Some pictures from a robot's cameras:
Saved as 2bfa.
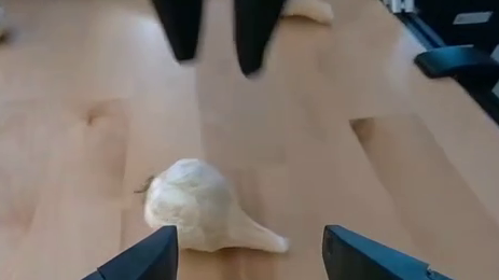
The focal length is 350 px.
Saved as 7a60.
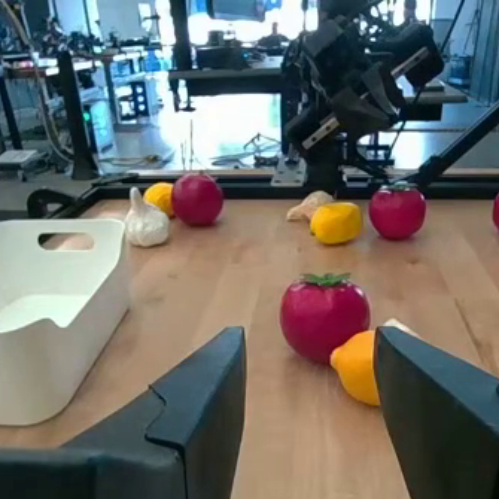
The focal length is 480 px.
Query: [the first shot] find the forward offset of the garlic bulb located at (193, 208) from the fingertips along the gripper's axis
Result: 3.7 cm
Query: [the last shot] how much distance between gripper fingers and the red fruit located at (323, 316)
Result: 24.6 cm
